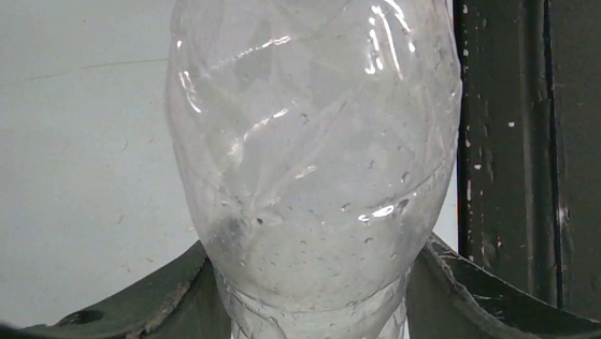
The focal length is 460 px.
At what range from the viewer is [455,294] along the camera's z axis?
8.4 centimetres

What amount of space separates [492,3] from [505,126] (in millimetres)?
92

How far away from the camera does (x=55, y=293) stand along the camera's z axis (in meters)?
0.346

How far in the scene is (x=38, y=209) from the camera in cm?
35.6

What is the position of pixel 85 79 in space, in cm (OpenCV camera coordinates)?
(-16.4, -6.9, 36.5)

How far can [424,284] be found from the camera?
10.4cm

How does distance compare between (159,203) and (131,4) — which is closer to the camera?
(159,203)

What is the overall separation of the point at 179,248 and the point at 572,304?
0.272 metres

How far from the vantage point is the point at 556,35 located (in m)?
0.315

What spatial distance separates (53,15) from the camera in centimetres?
37.6

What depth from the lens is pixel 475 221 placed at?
309 mm

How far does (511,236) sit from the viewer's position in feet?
0.999

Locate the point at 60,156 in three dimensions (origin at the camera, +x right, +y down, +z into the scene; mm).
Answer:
(-180, -10, 359)

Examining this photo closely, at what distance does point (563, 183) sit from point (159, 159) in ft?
0.941

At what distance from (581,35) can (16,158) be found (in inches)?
16.76

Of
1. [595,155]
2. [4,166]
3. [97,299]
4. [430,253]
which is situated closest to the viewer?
[430,253]

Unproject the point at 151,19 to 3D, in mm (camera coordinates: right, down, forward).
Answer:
(-115, -116, 365)

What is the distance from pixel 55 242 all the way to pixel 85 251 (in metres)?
0.024

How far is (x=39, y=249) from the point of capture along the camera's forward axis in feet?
1.154

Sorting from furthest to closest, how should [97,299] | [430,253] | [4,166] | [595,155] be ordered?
[4,166]
[97,299]
[595,155]
[430,253]

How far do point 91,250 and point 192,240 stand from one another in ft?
0.248

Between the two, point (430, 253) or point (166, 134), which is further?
point (166, 134)

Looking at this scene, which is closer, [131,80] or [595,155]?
[595,155]
